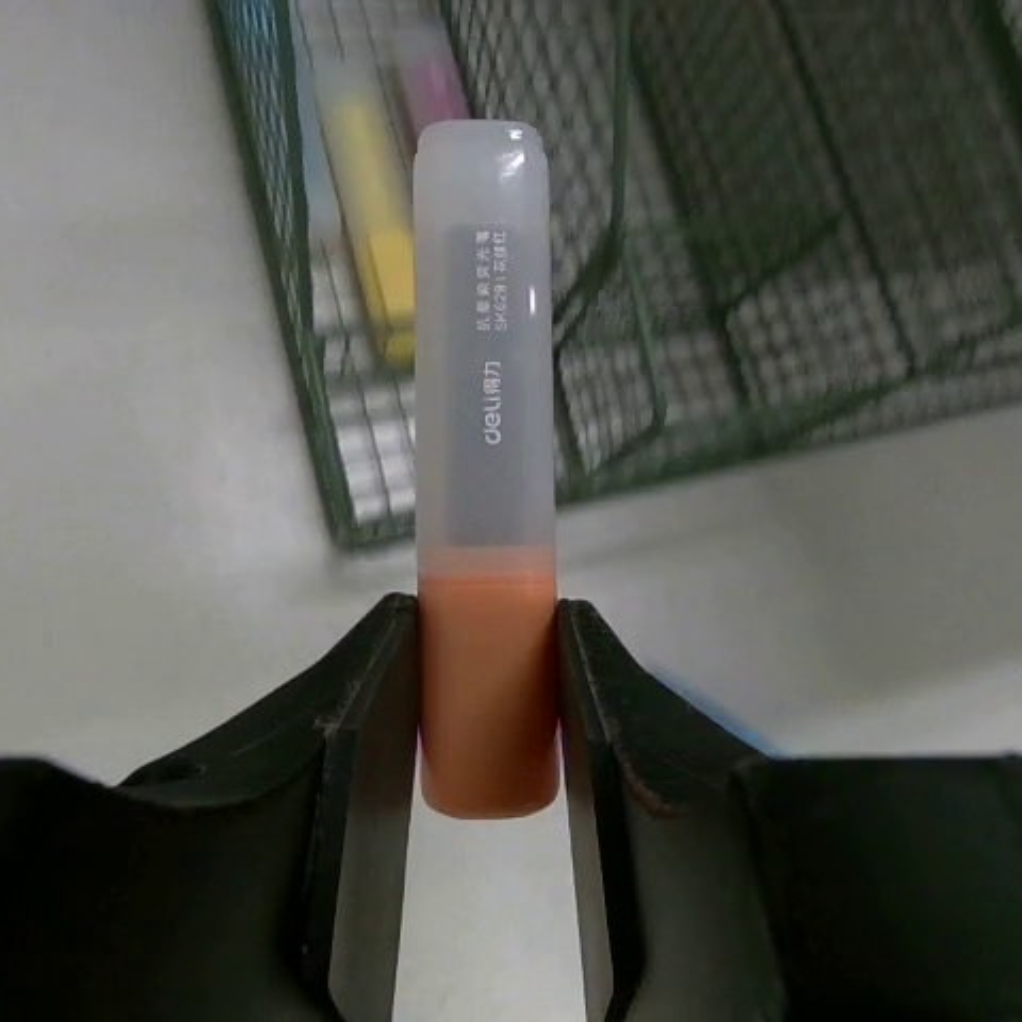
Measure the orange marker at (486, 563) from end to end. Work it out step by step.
True span ≈ 11.7 cm
Opposite edges: (478, 121), (491, 815)
Span in the image = sqrt((491 - 478)^2 + (815 - 121)^2) = 694 px
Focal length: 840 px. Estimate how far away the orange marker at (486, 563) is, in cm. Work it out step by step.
Distance = focal length * true span / span in the image = 840 * 11.7 / 694 = 14.2 cm
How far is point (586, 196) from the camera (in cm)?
34.6
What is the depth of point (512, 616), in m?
0.138
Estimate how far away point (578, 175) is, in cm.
34.8
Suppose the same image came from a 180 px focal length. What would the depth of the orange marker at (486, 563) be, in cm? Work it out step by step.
Distance = focal length * true span / span in the image = 180 * 11.7 / 694 = 3.0 cm
